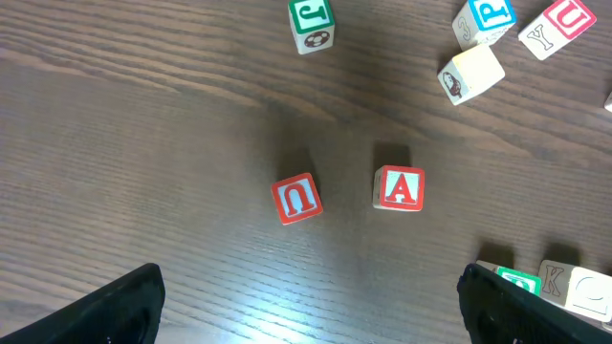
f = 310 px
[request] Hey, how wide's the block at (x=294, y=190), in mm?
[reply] 29 mm
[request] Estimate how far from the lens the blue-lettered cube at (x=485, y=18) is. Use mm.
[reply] 232 mm
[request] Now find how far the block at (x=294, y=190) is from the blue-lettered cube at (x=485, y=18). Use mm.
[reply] 194 mm
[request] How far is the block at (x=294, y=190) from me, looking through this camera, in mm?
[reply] 219 mm
